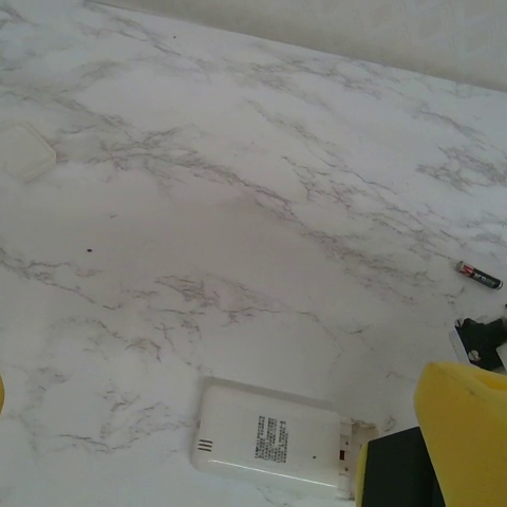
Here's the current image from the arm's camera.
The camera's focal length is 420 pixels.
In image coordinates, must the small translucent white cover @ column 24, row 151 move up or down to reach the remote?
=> down
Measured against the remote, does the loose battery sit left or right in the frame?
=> right
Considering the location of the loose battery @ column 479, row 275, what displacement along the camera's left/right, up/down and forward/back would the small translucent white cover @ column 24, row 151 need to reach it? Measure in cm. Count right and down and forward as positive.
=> (41, 11, 3)
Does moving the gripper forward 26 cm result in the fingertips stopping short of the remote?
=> no
